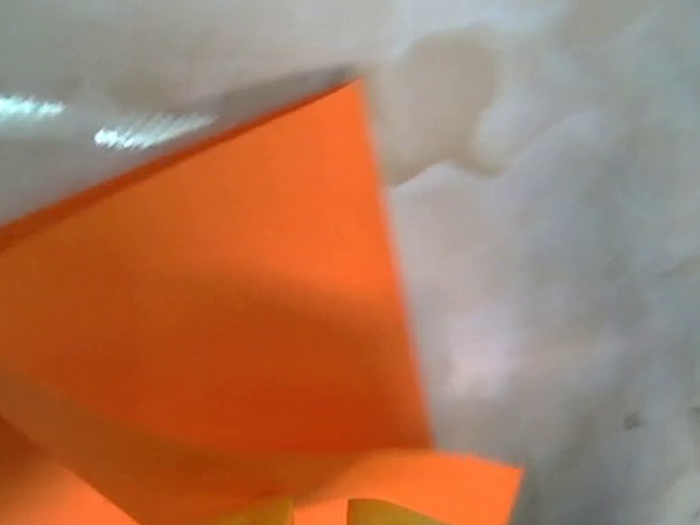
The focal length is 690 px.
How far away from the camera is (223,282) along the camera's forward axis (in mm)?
107

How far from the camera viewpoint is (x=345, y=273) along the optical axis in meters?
0.123

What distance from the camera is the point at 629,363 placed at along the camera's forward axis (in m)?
0.194

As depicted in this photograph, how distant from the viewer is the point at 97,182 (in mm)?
93

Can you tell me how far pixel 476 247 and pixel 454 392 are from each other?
32mm

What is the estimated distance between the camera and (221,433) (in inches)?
4.49

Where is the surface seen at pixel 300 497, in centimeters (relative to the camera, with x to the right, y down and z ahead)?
(-0.9, 4.4, 12.8)

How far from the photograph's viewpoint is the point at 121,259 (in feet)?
0.316

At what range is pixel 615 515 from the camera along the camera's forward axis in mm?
213

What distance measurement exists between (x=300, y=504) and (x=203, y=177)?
6.5cm

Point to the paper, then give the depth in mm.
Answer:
(188, 308), 105 mm

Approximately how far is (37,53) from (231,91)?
2.8 cm

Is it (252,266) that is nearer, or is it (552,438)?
(252,266)

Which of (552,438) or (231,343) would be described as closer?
(231,343)

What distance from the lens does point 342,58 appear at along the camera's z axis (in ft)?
0.369

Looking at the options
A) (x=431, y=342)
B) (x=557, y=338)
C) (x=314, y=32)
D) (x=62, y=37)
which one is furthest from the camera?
(x=557, y=338)

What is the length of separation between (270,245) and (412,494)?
7.0 cm

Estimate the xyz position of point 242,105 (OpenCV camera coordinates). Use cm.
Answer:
(-1.6, -2.4, 10.3)
